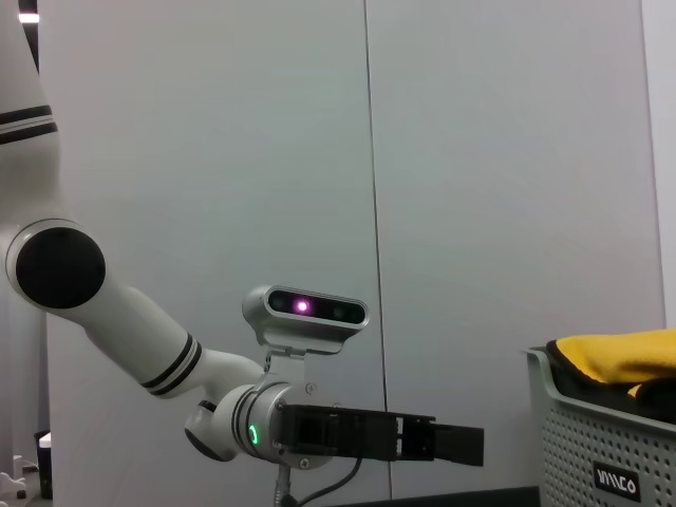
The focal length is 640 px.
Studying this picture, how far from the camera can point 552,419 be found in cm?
62.5

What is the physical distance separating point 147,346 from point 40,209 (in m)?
0.124

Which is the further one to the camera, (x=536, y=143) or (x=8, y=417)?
(x=8, y=417)

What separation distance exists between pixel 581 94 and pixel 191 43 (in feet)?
1.657

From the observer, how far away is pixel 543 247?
835 mm

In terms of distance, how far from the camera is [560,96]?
2.773 feet

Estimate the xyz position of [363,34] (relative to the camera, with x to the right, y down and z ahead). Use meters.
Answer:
(0.024, -0.281, 0.819)

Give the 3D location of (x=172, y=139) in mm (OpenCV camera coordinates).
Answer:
(-211, -141, 785)

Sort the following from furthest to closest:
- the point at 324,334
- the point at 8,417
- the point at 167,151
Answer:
the point at 8,417
the point at 167,151
the point at 324,334

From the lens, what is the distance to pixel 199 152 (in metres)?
0.789

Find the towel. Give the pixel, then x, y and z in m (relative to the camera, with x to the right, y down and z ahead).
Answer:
(622, 355), at (0.252, 0.091, 0.586)

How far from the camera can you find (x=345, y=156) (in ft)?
2.654

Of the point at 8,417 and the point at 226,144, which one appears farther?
the point at 8,417

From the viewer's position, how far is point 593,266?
2.762 feet

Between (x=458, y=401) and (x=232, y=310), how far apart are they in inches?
12.10

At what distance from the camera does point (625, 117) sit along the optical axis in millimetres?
855

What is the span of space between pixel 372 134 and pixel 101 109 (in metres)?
0.330

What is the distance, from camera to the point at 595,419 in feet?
1.831
